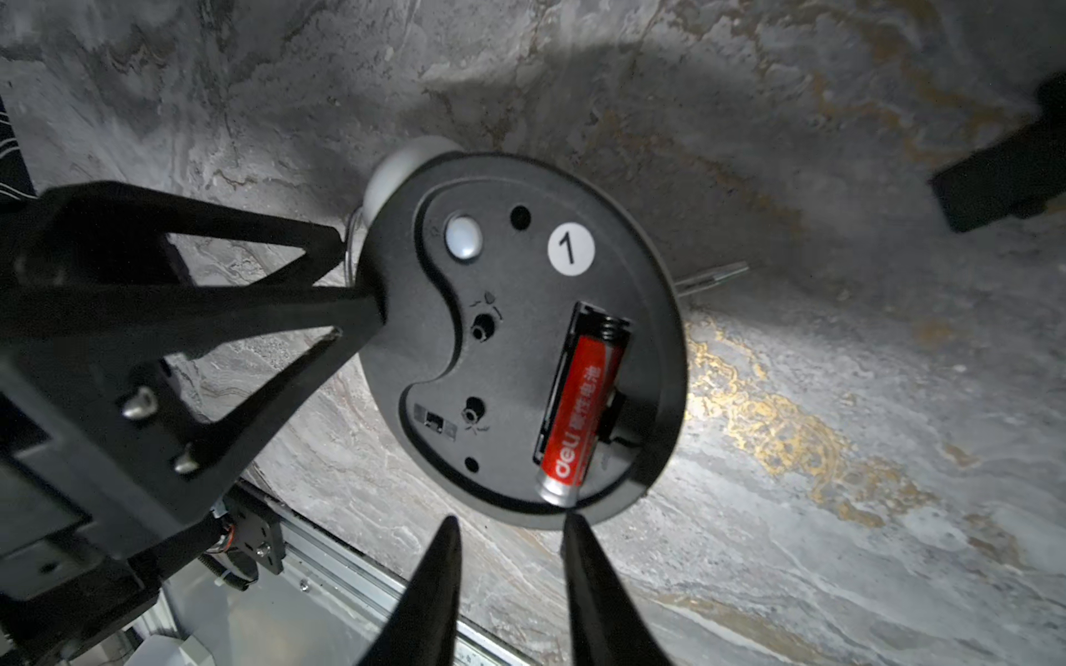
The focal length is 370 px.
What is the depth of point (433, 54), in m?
0.156
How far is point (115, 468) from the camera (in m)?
0.089
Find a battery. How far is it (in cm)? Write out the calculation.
Location: (601, 336)
Edge pixels: (547, 501), (605, 315)
Size in pixels = sqrt((605 - 547)^2 + (501 - 315)^2) = 195 px
True size ≈ 5.6 cm
Distance = focal length * true size / size in pixels = 370 * 5.6 / 195 = 10.6 cm
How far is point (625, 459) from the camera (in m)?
0.107
